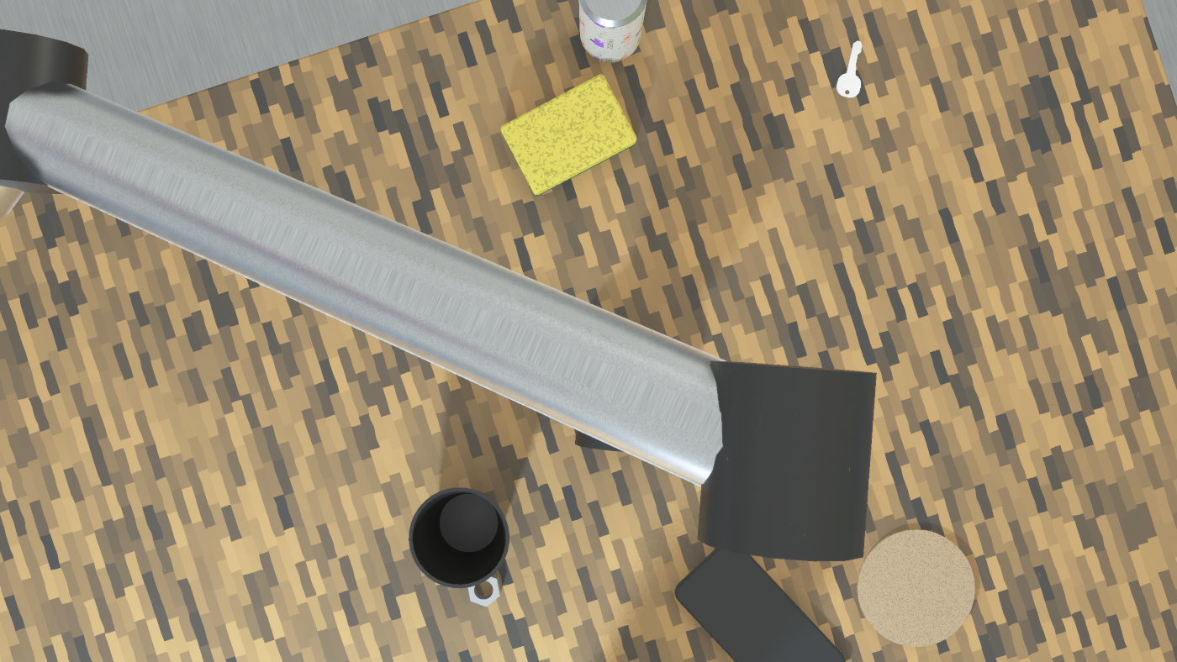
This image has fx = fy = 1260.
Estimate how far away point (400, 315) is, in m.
0.59
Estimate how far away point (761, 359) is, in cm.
110.0
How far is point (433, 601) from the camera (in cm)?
109.9
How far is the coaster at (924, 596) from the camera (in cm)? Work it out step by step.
True size ≈ 10.2 cm
Edge pixels: (874, 546), (957, 629)
Size in pixels = √((957 − 874)² + (629 − 546)²) = 117 px
Distance = focal length × true size / size in pixels = 1260 × 10.2 / 117 = 109.8 cm
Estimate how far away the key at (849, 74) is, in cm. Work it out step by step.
True size ≈ 4.8 cm
Edge pixels: (846, 97), (854, 42)
Size in pixels = √((854 − 846)² + (97 − 42)²) = 56 px
Distance = focal length × true size / size in pixels = 1260 × 4.8 / 56 = 108.0 cm
